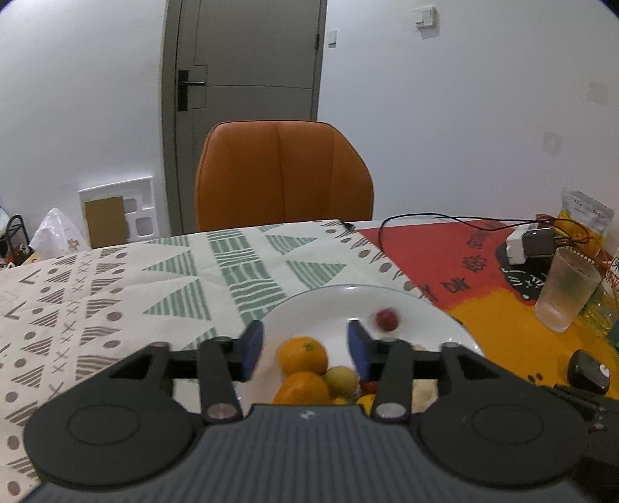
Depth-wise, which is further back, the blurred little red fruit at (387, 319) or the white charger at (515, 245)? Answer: white charger
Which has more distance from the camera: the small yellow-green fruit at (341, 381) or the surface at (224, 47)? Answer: surface at (224, 47)
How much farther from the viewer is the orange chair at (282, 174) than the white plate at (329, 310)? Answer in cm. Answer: 45.7
